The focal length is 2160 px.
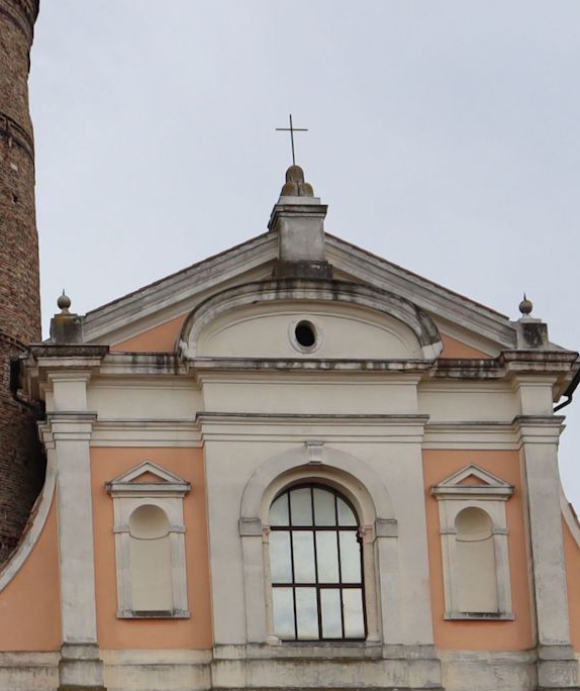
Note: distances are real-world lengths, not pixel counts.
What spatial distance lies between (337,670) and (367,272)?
19.3ft

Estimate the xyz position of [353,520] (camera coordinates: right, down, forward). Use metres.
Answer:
(0.88, 2.45, 30.15)

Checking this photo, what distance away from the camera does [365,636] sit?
96.8 ft

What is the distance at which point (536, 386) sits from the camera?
30.8 m

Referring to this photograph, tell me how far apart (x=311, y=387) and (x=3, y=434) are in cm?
658

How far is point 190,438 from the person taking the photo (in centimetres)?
3007

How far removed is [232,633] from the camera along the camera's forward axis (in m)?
28.9

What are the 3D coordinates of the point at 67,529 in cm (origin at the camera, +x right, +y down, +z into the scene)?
(-301, 249, 2910)

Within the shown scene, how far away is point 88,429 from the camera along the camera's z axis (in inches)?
1168

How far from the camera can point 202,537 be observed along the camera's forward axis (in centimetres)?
2955

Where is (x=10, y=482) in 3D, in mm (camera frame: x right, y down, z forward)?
(-4452, 2182, 34375)

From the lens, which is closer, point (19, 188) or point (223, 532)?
point (223, 532)

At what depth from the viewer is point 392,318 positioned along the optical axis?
101ft

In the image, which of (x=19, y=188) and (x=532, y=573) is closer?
(x=532, y=573)

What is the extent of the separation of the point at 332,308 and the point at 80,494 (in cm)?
448

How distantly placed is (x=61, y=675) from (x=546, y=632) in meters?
6.65

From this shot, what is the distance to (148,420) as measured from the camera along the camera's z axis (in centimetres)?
3004

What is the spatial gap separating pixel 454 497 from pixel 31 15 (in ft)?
43.7

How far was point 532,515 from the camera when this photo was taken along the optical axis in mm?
30089

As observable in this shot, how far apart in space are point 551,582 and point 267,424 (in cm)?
451
